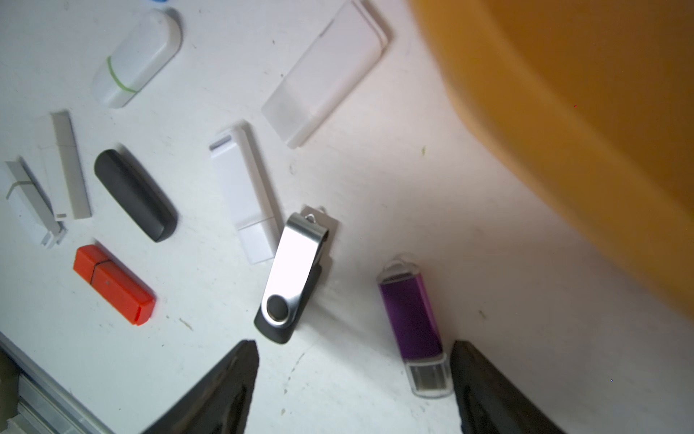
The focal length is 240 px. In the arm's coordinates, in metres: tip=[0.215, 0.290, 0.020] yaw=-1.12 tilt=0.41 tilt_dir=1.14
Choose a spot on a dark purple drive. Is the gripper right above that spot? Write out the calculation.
Dark purple drive: at (409, 315)
Going straight down, the gripper lands at: (356, 334)
Offset right in the image ≈ 0.022 m
Offset up in the image ≈ 0.016 m
Image right, in the arm's axes = (cos(yaw), sin(yaw)) = (cos(-1.12), sin(-1.12)) = (0.436, -0.900)
Image up, in the arm's axes = (-sin(yaw), cos(yaw)) = (0.900, 0.436)
Move = offset right * image right + offset up * image up = 0.022 * (0.436, -0.900) + 0.016 * (0.900, 0.436) = (0.024, -0.013) m
New position = tip + move = (0.215, 0.290) + (0.024, -0.013) = (0.239, 0.277) m
Length of the move = sqrt(0.024^2 + (-0.013)^2) = 0.027 m
Lined up (within 0.02 m)? 0.027 >= 0.02, so no
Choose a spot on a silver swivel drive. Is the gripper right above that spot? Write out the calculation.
Silver swivel drive: at (297, 263)
Going straight down, the gripper lands at: (356, 334)
Offset right in the image ≈ -0.024 m
Offset up in the image ≈ 0.031 m
Image right, in the arm's axes = (cos(yaw), sin(yaw)) = (cos(-1.12), sin(-1.12)) = (0.436, -0.900)
Image up, in the arm's axes = (-sin(yaw), cos(yaw)) = (0.900, 0.436)
Move = offset right * image right + offset up * image up = -0.024 * (0.436, -0.900) + 0.031 * (0.900, 0.436) = (0.017, 0.035) m
New position = tip + move = (0.215, 0.290) + (0.017, 0.035) = (0.232, 0.325) m
Length of the move = sqrt(0.017^2 + 0.035^2) = 0.039 m
Lined up (within 0.02 m)? 0.039 >= 0.02, so no
